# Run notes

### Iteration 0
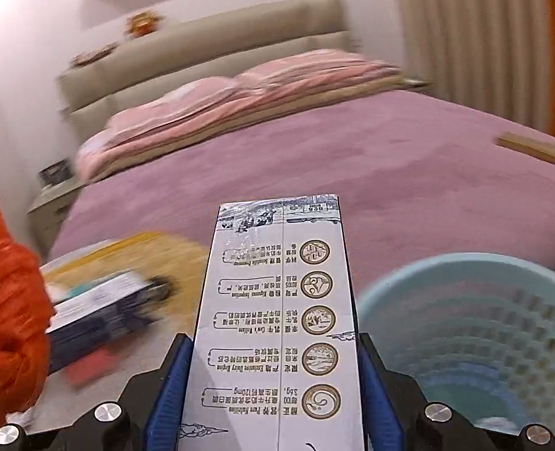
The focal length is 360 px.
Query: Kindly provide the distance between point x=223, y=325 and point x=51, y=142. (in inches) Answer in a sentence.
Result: They're about 97.8 in apart.
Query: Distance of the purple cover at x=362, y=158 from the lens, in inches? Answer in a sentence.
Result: The depth is 39.6 in.
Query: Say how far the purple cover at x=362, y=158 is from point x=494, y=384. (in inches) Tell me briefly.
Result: Roughly 29.9 in in a straight line.

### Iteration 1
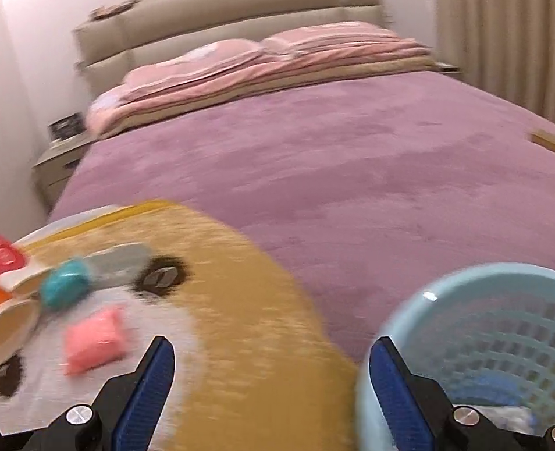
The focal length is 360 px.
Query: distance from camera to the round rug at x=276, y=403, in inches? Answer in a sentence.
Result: The round rug at x=276, y=403 sits about 7.5 in away.

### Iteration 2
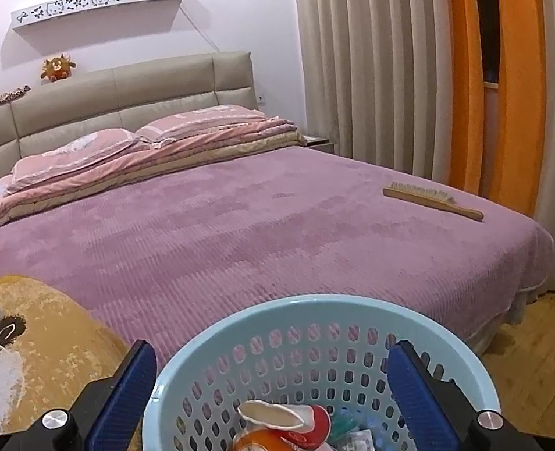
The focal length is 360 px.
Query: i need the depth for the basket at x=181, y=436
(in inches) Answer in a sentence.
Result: It's roughly 9.4 in from the lens.
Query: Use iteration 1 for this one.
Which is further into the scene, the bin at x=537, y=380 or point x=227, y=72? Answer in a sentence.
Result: Point x=227, y=72 is further away.
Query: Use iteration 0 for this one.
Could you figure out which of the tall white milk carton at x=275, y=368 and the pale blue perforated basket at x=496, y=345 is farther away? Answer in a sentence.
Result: The more distant is the pale blue perforated basket.
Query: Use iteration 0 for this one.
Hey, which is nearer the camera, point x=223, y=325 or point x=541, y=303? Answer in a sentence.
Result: I'd say point x=223, y=325.
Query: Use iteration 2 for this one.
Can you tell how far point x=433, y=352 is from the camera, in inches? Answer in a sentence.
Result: It's about 11.1 in away.
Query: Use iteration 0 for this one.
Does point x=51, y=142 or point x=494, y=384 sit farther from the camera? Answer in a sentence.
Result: My answer is point x=51, y=142.
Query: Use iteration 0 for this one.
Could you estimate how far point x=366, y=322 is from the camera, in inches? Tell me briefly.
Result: Estimated at 11.9 in.
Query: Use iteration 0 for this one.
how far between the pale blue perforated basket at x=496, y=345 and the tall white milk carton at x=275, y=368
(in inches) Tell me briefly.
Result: approx 14.0 in
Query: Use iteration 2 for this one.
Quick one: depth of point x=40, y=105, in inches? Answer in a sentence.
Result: The camera is 65.5 in from point x=40, y=105.
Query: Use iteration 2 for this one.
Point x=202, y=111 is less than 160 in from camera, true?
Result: yes
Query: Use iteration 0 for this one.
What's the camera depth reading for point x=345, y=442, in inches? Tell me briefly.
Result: Around 3.3 in.
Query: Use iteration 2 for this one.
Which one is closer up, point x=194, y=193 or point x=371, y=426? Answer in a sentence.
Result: The closer one is point x=371, y=426.
